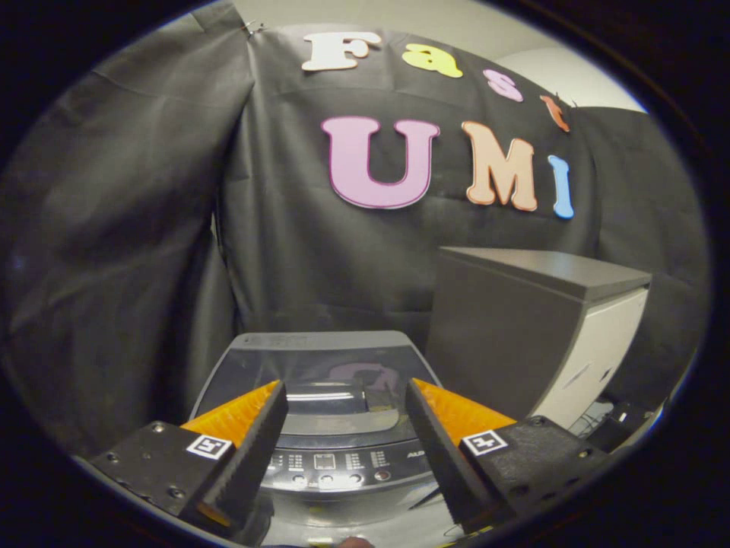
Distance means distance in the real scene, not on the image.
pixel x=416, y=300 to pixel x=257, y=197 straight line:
19.0 in.
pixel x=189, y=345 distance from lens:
16.4 in.
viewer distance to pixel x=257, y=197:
19.8 in.
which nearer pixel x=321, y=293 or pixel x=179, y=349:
Pixel x=179, y=349.
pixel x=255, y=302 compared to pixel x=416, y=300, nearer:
Pixel x=255, y=302.
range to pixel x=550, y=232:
26.0 in.
